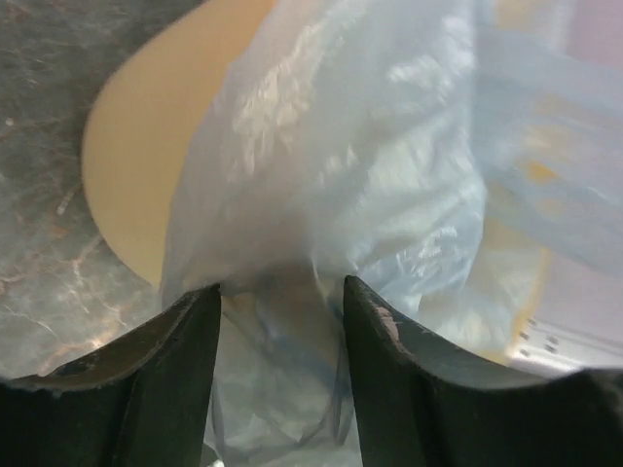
(1) how far away is point (x=267, y=384) from the camera in this shot
a) 44.2 cm
b) 26.1 cm
c) 15.4 cm
Solution: c
(2) the depth at point (x=477, y=378)?
a) 6.5 cm
b) 3.7 cm
Solution: a
(3) Estimate how far point (x=271, y=381) lies from point (x=477, y=378) in the physical scene.
a) 16.7 cm
b) 10.3 cm
Solution: b
(4) From this vantage point, how far off is point (x=0, y=161)?
a) 14.1 cm
b) 25.8 cm
Solution: b
(5) Which sits closer to the camera, point (x=209, y=204) or point (x=432, y=353), in this frame?
a) point (x=209, y=204)
b) point (x=432, y=353)
Solution: b
(6) What's the range from the camera to point (x=326, y=305)?
a) 21.1 cm
b) 14.9 cm
Solution: b
(7) Find the depth of point (x=271, y=381).
a) 3.9 cm
b) 9.7 cm
c) 6.2 cm
d) 15.4 cm
Solution: d
(8) How far apart, point to point, are point (x=267, y=384) and point (x=432, y=353)?
a) 8.8 cm
b) 4.9 cm
c) 15.8 cm
Solution: a
